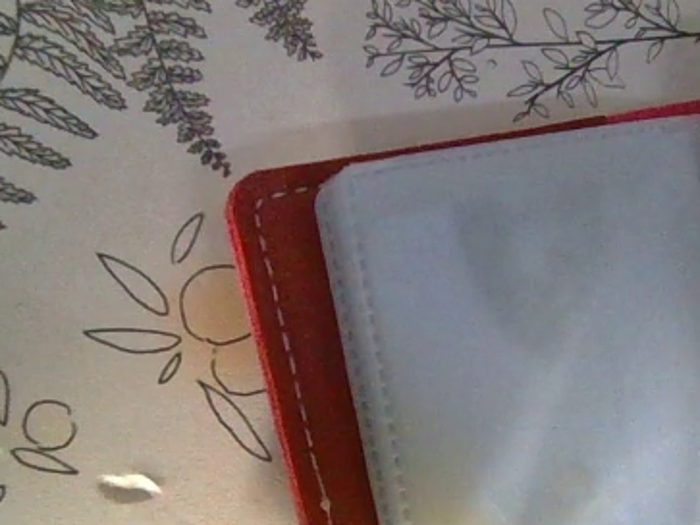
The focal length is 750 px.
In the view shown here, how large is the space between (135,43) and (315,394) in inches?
1.88

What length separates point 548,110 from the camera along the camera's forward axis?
0.361 feet

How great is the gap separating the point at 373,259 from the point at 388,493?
28mm

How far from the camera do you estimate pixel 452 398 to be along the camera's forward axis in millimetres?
89

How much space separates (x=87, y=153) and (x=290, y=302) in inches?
1.17

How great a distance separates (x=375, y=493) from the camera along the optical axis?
0.089 meters

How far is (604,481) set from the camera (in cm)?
9.5

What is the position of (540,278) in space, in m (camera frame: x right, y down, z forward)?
(0.024, 0.002, 0.092)

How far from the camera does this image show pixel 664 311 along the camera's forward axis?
0.325 feet

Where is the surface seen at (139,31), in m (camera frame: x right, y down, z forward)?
(-0.025, -0.028, 0.094)

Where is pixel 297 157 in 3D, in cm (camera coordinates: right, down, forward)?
(-0.7, -1.3, 9.9)

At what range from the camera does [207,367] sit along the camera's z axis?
9.5 centimetres

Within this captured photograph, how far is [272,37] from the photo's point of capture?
99 mm

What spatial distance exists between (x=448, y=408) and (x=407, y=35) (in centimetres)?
5.1

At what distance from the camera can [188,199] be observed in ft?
0.311

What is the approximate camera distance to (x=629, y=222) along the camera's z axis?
98 mm

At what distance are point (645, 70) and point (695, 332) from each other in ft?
0.138
